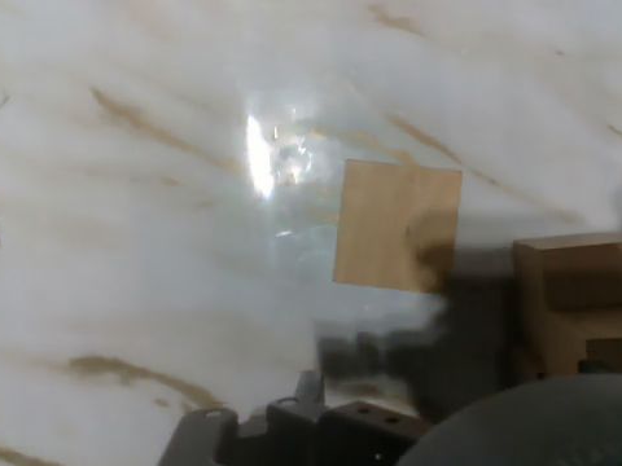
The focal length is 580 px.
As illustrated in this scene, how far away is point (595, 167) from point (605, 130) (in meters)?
0.022

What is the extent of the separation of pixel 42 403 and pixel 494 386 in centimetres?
26.7

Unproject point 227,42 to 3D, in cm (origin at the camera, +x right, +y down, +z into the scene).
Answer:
(-4.8, -11.0, 34.2)

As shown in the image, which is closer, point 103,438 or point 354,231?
point 354,231

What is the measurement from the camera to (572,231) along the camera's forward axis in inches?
13.08

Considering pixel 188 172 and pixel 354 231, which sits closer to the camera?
pixel 354 231

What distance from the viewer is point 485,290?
337 millimetres

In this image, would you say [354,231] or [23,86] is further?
[23,86]

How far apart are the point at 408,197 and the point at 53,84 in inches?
8.58

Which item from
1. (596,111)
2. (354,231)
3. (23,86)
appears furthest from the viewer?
(23,86)

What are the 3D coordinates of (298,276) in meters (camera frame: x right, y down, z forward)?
(-0.007, 0.026, 0.345)

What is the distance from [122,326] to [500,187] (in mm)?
236

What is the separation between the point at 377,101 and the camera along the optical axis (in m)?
0.338

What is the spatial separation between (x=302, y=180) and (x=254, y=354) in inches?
4.18

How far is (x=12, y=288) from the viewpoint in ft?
1.170

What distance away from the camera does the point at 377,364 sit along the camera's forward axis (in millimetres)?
343

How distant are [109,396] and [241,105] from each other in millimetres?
188

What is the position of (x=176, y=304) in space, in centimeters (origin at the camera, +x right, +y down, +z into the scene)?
(-7.9, 4.2, 35.0)

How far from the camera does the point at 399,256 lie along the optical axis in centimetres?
28.2

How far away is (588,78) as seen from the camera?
0.329 meters

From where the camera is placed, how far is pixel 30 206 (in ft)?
1.161

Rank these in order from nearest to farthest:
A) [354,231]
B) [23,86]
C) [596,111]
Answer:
[354,231] < [596,111] < [23,86]

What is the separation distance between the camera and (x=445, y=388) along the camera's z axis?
341 millimetres
